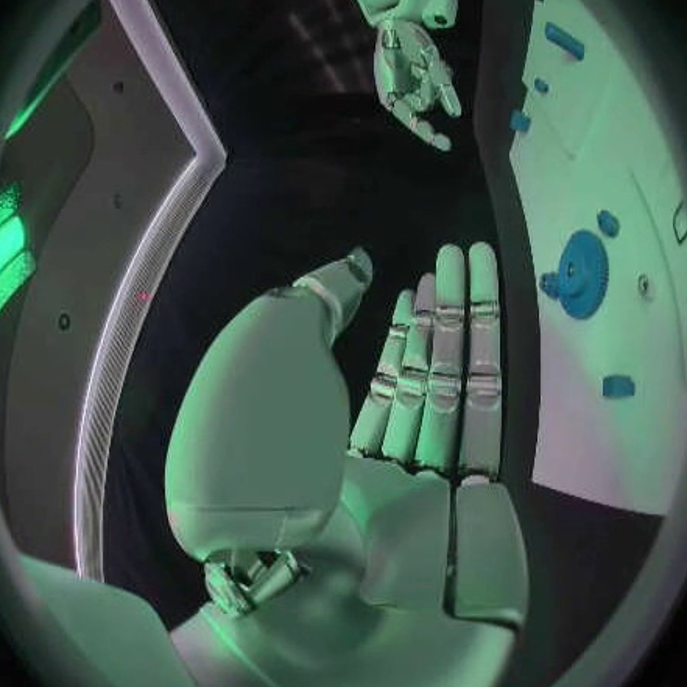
> Which object has the greater depth, the spot at pixel x=197, y=323 or the spot at pixel x=324, y=137? Reply in plain English.
The spot at pixel x=324, y=137 is more distant.
> Which one's further back, the spot at pixel x=262, y=250 or the spot at pixel x=201, y=137? Reply in plain English.
I think the spot at pixel x=201, y=137.
> What's the depth of the spot at pixel x=192, y=331 in this frame? In centimetres, please. Reply in plain English.
About 77.0 cm.
> Which sits closer to the camera, the spot at pixel x=349, y=155 or the spot at pixel x=220, y=142, in this frame? Reply in plain English.
The spot at pixel x=349, y=155.
